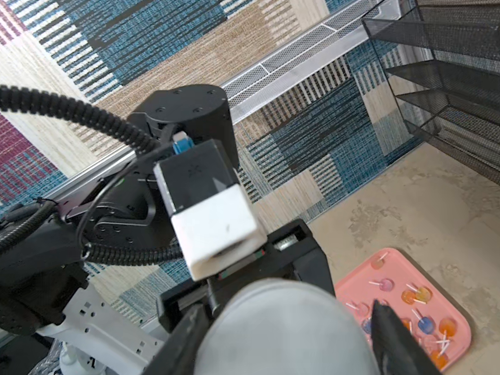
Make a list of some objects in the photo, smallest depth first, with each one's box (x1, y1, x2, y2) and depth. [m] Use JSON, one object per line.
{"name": "lollipop", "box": [438, 318, 457, 337], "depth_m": 0.472}
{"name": "lollipop", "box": [412, 309, 435, 335], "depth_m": 0.489}

